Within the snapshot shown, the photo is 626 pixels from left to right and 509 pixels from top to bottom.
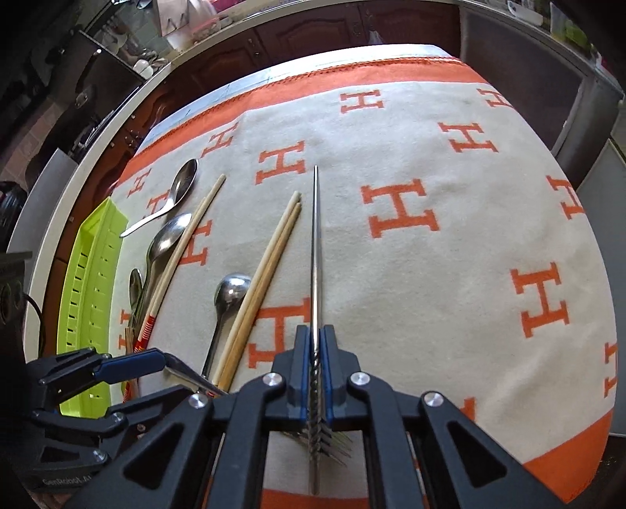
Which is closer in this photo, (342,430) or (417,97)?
(342,430)

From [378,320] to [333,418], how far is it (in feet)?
0.238

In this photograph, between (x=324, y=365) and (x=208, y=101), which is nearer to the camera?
(x=324, y=365)

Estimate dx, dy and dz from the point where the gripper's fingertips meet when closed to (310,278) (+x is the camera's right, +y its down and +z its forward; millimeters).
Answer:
(-4, -31, 19)

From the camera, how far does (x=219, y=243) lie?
0.605 feet

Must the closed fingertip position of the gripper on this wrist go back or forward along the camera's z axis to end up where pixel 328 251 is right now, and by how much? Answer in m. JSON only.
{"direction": "forward", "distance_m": 0.025}

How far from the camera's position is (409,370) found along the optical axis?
114 millimetres

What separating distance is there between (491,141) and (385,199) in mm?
129

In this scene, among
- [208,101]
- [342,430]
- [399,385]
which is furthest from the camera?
[208,101]

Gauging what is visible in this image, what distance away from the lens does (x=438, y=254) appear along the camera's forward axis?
13.2 centimetres

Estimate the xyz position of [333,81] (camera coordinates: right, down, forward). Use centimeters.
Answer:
(2.5, -24.5, 24.0)

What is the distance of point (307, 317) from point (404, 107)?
22.1 centimetres

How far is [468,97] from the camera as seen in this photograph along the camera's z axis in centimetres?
17.5

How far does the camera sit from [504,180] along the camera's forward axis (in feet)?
0.439

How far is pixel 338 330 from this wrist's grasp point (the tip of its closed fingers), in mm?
14

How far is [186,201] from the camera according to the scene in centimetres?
22.2

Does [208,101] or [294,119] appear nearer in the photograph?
[294,119]

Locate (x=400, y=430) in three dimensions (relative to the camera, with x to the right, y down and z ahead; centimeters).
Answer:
(2.5, 4.6, 5.4)

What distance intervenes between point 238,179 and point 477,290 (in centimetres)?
21.5

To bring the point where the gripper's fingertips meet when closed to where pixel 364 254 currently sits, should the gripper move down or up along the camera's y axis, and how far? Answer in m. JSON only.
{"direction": "up", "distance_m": 0.046}

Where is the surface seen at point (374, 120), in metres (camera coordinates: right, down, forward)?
(0.057, -0.141, 0.190)

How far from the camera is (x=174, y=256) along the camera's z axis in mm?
189

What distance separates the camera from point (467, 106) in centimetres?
17.0

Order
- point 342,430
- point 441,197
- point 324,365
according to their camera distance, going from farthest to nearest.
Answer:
point 441,197 → point 324,365 → point 342,430

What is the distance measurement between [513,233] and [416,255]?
0.078 metres

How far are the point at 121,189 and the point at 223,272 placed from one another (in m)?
0.360

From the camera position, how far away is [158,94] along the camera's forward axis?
526 millimetres
